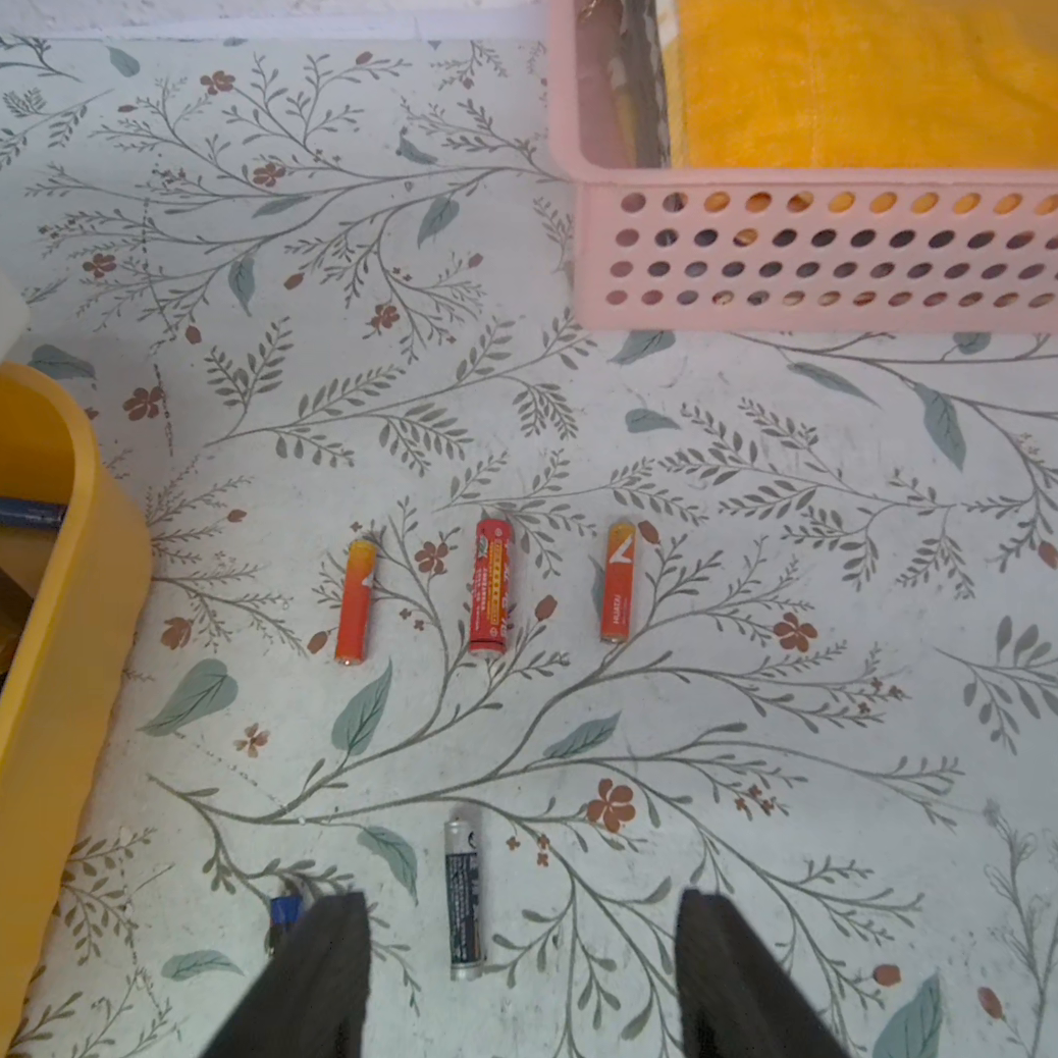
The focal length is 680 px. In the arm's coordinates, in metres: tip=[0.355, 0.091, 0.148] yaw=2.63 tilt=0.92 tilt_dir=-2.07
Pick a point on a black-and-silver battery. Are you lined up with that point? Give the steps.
Black-and-silver battery: at (463, 851)
Where the gripper would land if lowered straight down: (529, 924)
Gap right in the picture ≈ -0.022 m
Gap up in the picture ≈ 0.020 m
Picture right, in the arm's axes = (cos(yaw), sin(yaw)) = (cos(2.63), sin(2.63)) = (-0.872, 0.490)
Picture up, in the arm's axes = (-sin(yaw), cos(yaw)) = (-0.490, -0.872)
Move = gap right * picture right + gap up * picture up = -0.022 * (-0.872, 0.490) + 0.020 * (-0.490, -0.872) = (0.009, -0.028) m
New position = tip + move = (0.355, 0.091) + (0.009, -0.028) = (0.364, 0.063) m
Length of the move = sqrt(0.009^2 + (-0.028)^2) = 0.029 m
Lined up (within 0.02 m)? 0.029 >= 0.02, so no
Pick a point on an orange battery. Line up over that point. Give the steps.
Orange battery: at (355, 614)
Where the gripper would land if lowered straight down: (529, 924)
Gap right in the picture ≈ -0.063 m
Gap up in the picture ≈ 0.094 m
Picture right, in the arm's axes = (cos(yaw), sin(yaw)) = (cos(2.63), sin(2.63)) = (-0.872, 0.490)
Picture up, in the arm's axes = (-sin(yaw), cos(yaw)) = (-0.490, -0.872)
Move = gap right * picture right + gap up * picture up = -0.063 * (-0.872, 0.490) + 0.094 * (-0.490, -0.872) = (0.009, -0.113) m
New position = tip + move = (0.355, 0.091) + (0.009, -0.113) = (0.364, -0.022) m
Length of the move = sqrt(0.009^2 + (-0.113)^2) = 0.113 m
Already lined up (within 0.02 m)? 0.113 >= 0.02, so no
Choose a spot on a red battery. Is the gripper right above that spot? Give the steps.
Red battery: at (490, 537)
Where the gripper would land if lowered straight down: (529, 924)
Gap right in the picture ≈ -0.014 m
Gap up in the picture ≈ 0.121 m
Picture right, in the arm's axes = (cos(yaw), sin(yaw)) = (cos(2.63), sin(2.63)) = (-0.872, 0.490)
Picture up, in the arm's axes = (-sin(yaw), cos(yaw)) = (-0.490, -0.872)
Move = gap right * picture right + gap up * picture up = -0.014 * (-0.872, 0.490) + 0.121 * (-0.490, -0.872) = (-0.047, -0.112) m
New position = tip + move = (0.355, 0.091) + (-0.047, -0.112) = (0.308, -0.021) m
Length of the move = sqrt((-0.047)^2 + (-0.112)^2) = 0.121 m
Lined up (within 0.02 m)? 0.121 >= 0.02, so no
